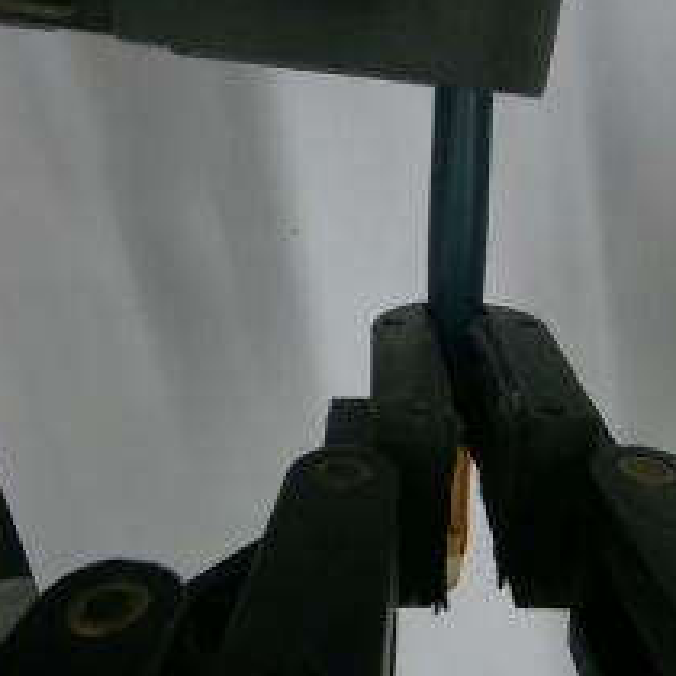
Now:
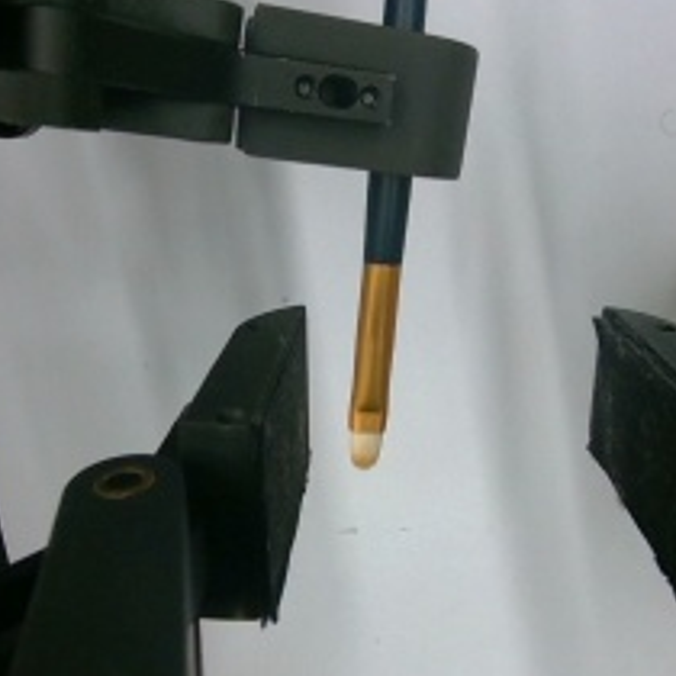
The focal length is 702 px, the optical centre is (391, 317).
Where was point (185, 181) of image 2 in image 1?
[173, 91]
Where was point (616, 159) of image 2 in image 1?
out of view
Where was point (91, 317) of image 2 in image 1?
[76, 250]
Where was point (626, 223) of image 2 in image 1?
out of view
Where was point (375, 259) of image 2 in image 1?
moved
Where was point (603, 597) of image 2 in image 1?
hidden
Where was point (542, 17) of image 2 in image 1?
out of view
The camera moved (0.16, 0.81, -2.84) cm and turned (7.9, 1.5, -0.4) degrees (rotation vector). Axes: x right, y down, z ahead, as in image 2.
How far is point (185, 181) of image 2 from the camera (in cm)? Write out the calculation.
Match in image 1: (173, 91)
Lens distortion: small
Without the rotation = (173, 91) rotated by (-7.9, -1.5, 0.4) degrees = (162, 191)
Parallax in x = 162 − 185 = -23 px
Pixels from centre = 162 − 391 = -229 px
Depth = (focal length × move right − pixels from centre × move ahead) ÷ parallax = (702 × 0.16 − (-229) × (-2.84)) ÷ (-23) = (112.32 − 650.36) ÷ (-23) = -538.04 ÷ (-23) = 23.4 cm
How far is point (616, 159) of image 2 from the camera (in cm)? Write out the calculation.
Match in image 1: out of view, so can't triangulate
Depth ≈ 22.5 cm
